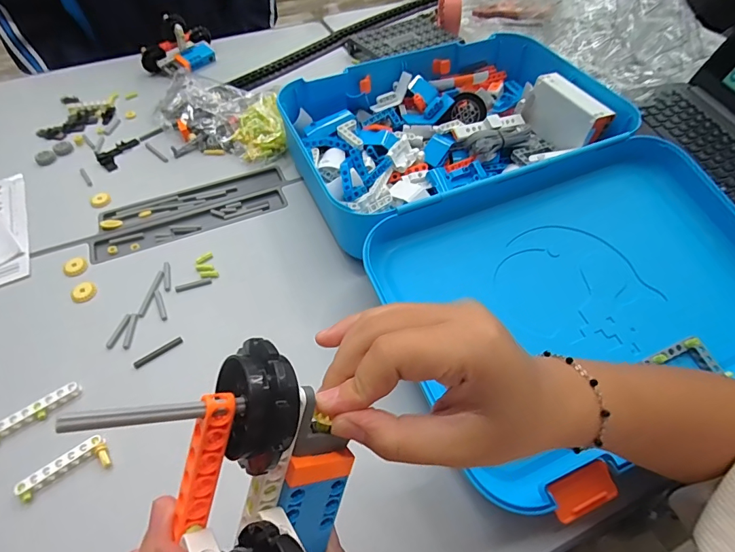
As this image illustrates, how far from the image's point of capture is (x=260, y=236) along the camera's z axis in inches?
20.58

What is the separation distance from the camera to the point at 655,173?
0.502 meters

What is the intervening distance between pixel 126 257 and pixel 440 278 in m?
0.370

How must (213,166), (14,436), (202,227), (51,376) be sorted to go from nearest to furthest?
(14,436) → (51,376) → (202,227) → (213,166)

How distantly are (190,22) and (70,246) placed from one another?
631 mm

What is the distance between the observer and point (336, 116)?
583mm

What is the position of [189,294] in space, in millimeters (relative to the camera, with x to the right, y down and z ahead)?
(-198, 21, 470)

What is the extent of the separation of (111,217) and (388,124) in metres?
0.387

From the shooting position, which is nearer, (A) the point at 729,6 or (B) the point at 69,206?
(B) the point at 69,206

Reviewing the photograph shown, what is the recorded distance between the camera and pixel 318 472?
181mm

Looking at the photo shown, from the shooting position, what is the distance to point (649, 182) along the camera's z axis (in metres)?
0.500

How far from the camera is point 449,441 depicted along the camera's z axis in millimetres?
176

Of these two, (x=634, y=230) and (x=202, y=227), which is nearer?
(x=634, y=230)

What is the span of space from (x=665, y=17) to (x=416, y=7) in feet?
1.543

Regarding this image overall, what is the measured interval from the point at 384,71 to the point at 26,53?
0.759 metres

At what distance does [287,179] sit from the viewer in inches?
23.09

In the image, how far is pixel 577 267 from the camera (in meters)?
0.452

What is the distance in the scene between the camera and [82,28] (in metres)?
0.849

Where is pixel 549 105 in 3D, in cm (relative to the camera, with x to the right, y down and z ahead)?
(24.7, -23.1, 57.3)

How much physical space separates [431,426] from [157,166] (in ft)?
1.899

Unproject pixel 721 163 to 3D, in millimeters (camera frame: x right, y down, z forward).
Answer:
(487, -154, 581)

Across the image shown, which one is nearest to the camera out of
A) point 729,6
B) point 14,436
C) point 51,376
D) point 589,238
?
point 14,436
